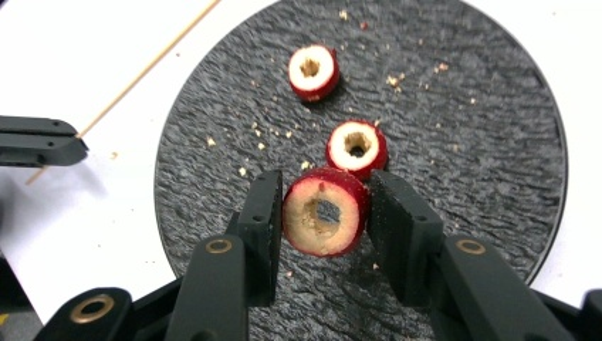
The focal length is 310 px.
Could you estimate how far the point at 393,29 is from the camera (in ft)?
0.567

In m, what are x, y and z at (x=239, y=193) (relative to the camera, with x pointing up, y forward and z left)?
(-0.014, 0.182, 0.036)

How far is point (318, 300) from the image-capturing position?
14.9 centimetres

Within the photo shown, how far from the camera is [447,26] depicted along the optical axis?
16.1 centimetres

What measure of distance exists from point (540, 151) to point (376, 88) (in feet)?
0.269

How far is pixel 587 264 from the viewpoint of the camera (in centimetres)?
13.4

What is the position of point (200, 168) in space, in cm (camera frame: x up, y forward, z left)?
(0.1, 18.9, 6.1)

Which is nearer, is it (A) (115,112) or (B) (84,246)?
(B) (84,246)

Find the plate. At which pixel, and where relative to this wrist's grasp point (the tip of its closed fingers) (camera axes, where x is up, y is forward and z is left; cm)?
[482,128], offset (2.6, 3.4, -7.8)

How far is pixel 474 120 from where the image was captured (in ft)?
0.488

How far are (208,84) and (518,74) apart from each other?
0.171m

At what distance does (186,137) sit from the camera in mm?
194

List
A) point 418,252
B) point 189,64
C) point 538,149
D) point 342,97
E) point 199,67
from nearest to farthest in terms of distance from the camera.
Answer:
point 418,252
point 538,149
point 342,97
point 199,67
point 189,64

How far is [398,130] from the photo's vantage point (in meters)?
0.163

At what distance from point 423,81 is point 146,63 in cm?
21.1

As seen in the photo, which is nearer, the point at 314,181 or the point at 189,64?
the point at 314,181

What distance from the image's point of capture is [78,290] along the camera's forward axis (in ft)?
0.690

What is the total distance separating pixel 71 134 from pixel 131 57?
0.108 meters
